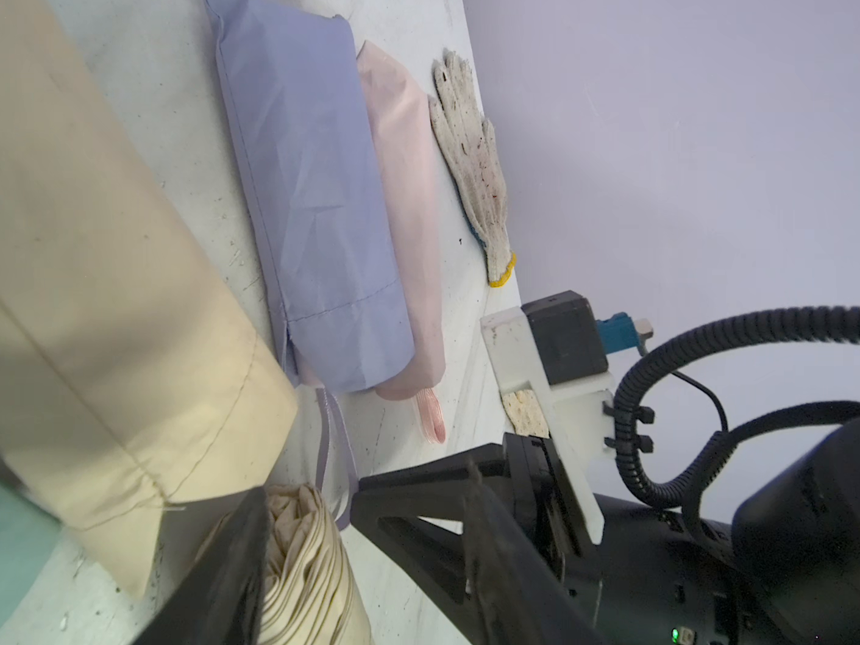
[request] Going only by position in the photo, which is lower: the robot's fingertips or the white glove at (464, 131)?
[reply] the robot's fingertips
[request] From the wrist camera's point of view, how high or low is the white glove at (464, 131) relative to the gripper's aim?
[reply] 25 millimeters up
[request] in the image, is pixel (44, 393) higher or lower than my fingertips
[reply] higher
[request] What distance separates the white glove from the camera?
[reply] 405 millimeters
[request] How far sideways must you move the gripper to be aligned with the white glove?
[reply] 87 millimeters to the right
